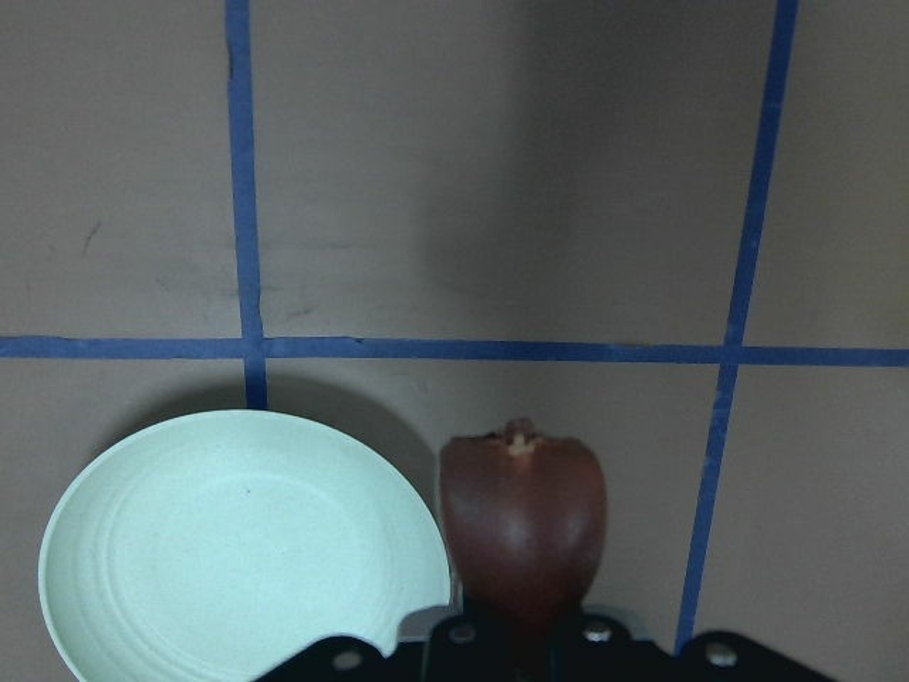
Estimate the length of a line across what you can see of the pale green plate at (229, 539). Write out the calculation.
True size ≈ 18.9 cm
Edges: (38, 582), (426, 508)
Apparent size = √((426 - 38)² + (582 - 508)²) = 395 px
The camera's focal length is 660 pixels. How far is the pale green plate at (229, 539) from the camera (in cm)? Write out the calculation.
Distance from the camera = focal length × true size / apparent size = 660 × 18.9 / 395 = 31.6 cm
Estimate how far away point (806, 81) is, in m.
0.30
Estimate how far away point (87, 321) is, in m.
0.31
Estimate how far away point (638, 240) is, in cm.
31.9
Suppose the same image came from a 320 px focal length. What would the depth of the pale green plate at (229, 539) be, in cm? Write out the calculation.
Distance from the camera = focal length × true size / apparent size = 320 × 18.9 / 395 = 15.3 cm
